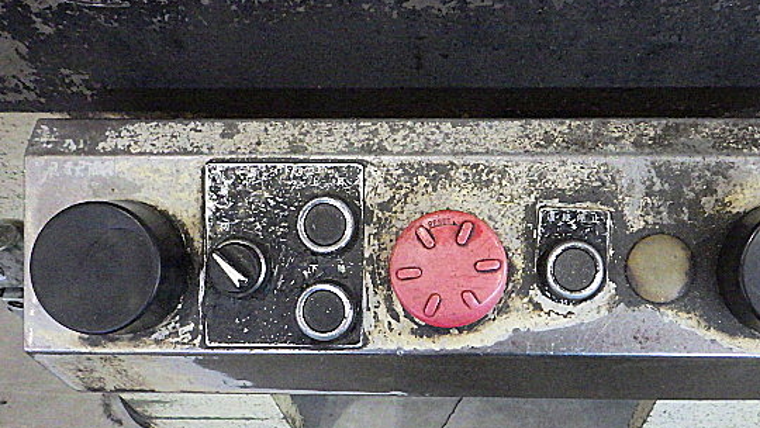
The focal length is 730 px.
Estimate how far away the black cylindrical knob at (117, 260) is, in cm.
39.9
